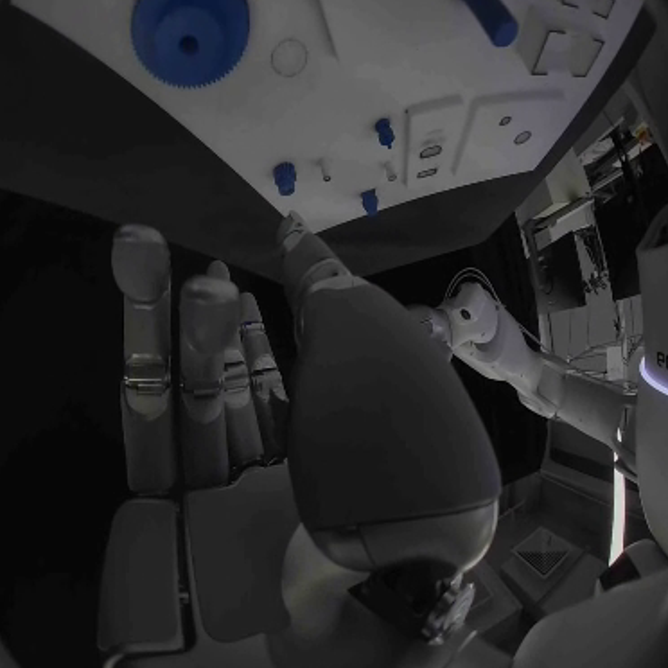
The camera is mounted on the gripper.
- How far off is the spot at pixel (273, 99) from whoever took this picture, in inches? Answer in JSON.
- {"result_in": 5.3}
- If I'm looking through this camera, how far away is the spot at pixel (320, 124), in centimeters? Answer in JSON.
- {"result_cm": 16.9}
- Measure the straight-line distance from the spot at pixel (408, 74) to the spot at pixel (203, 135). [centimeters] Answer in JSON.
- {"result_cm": 16.0}
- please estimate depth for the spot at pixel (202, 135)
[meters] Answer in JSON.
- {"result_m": 0.139}
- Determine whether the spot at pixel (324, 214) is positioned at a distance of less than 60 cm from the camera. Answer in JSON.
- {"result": true}
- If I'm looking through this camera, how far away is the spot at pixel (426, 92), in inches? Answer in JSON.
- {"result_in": 5.9}
